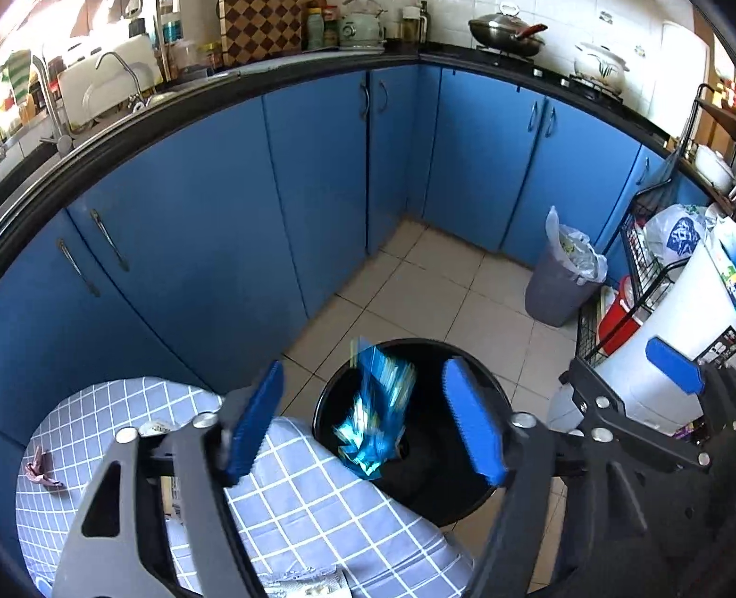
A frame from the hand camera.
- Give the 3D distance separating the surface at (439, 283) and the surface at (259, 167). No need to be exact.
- 820 millimetres.
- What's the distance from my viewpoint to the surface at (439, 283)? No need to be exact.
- 1118 millimetres.
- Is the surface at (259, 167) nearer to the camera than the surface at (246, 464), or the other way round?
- The surface at (246, 464).
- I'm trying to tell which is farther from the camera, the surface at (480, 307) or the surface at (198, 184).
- The surface at (480, 307).
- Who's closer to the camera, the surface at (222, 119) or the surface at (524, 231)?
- The surface at (222, 119).
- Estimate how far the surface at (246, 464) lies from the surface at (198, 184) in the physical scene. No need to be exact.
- 459 millimetres.
